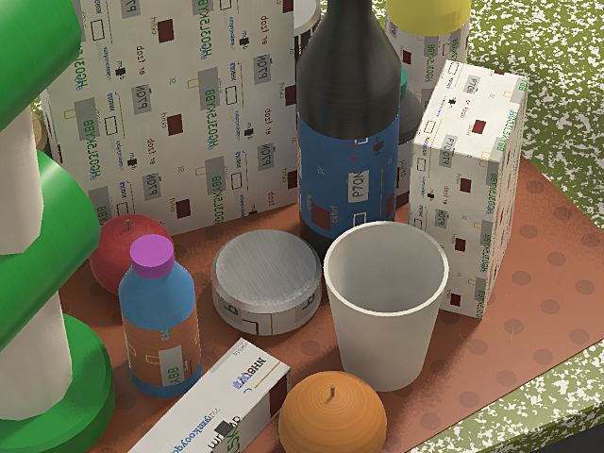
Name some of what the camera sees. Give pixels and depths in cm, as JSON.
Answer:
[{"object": "box", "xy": [468, 176], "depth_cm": 115.9}, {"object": "bottle", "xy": [159, 320], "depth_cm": 115.5}]

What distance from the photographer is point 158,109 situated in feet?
4.015

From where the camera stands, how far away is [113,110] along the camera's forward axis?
1.209 meters

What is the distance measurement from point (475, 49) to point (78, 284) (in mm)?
428

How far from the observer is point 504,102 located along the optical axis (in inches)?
46.39

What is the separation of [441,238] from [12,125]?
37.3cm

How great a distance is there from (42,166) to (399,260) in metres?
0.285

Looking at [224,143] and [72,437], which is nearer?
[72,437]

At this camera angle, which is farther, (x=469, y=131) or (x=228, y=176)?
(x=228, y=176)

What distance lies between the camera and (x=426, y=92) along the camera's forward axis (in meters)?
1.343

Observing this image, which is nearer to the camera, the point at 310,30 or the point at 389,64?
the point at 389,64

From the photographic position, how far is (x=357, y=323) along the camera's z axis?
115.5 centimetres

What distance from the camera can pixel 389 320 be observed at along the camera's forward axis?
114.1cm

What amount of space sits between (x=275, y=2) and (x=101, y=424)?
0.329 m

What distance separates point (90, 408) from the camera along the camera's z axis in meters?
1.175

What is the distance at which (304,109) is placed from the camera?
1.192 metres

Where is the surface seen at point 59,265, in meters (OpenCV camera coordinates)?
(-0.158, 0.026, 1.077)

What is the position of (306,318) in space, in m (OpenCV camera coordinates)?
(0.003, 0.070, 1.260)
